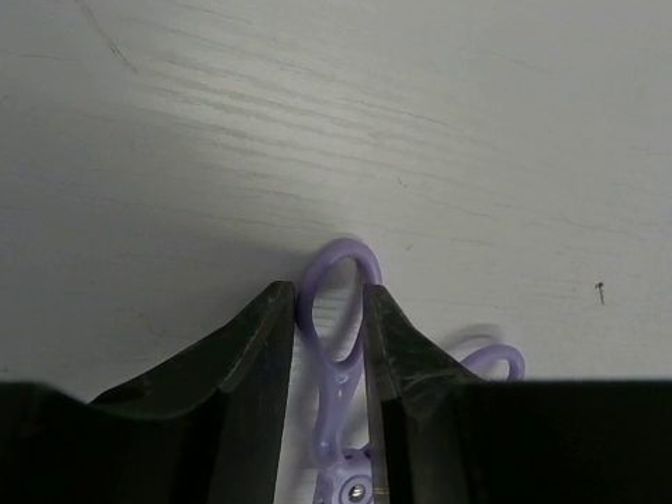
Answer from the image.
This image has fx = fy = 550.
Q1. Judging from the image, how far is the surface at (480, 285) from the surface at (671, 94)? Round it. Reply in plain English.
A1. It comes to 0.09m.

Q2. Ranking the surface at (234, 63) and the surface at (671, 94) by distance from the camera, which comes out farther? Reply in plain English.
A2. The surface at (671, 94) is the more distant one.

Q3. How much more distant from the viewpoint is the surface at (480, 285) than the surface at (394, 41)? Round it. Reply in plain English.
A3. Estimated 0.03m.

